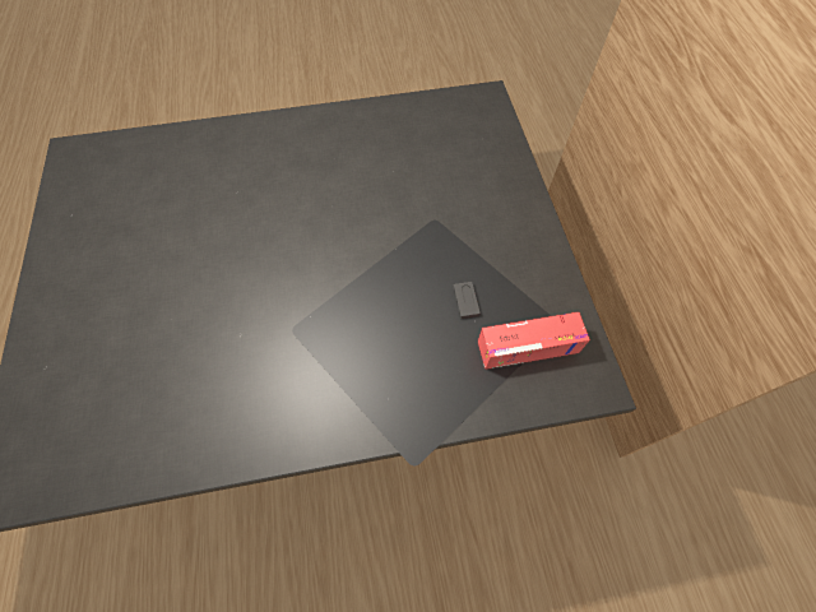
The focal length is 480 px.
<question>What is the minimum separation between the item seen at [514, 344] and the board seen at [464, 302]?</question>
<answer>5 cm</answer>
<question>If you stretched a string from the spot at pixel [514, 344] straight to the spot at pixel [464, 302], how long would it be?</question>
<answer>14 cm</answer>
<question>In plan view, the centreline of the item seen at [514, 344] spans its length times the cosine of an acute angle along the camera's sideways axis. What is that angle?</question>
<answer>10°</answer>
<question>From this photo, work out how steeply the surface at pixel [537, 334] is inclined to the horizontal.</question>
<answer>0°</answer>
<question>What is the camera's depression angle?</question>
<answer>63°</answer>
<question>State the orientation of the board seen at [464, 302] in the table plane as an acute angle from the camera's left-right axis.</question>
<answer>81°</answer>
